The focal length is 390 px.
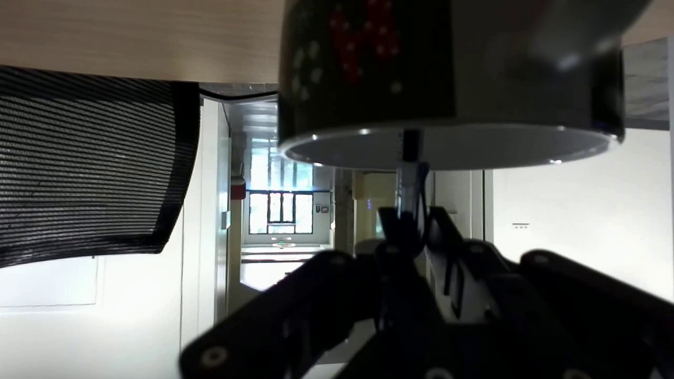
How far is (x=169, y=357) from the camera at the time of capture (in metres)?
2.626

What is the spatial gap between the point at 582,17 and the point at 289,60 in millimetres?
89

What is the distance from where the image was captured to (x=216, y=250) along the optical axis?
2862 mm

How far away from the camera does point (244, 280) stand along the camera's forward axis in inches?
183.95

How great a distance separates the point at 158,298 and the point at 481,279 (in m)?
2.926

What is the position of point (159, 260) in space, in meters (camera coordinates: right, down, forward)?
(-1.242, 0.485, 2.664)

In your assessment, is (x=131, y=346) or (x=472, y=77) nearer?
(x=472, y=77)

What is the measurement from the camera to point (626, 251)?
336.3cm

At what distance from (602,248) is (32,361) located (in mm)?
4328

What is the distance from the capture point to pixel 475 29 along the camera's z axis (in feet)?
0.343

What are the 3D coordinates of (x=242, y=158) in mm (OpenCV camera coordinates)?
(-1171, -388, 4638)

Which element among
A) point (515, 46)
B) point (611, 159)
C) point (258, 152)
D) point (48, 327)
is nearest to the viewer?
point (515, 46)

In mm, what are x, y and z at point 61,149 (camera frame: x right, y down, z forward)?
(-345, -50, 479)

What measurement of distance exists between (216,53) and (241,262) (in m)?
4.549

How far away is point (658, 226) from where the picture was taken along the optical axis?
3.429 metres

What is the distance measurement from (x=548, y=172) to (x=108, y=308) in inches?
138.98

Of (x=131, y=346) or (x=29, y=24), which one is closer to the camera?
(x=29, y=24)

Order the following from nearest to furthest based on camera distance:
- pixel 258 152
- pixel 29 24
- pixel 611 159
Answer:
pixel 29 24 → pixel 611 159 → pixel 258 152

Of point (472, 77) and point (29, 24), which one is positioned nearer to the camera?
point (472, 77)

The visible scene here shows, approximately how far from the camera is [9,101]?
403 millimetres

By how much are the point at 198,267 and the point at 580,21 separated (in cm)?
295.0

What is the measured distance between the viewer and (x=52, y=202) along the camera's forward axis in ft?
1.633

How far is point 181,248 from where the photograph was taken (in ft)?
8.877
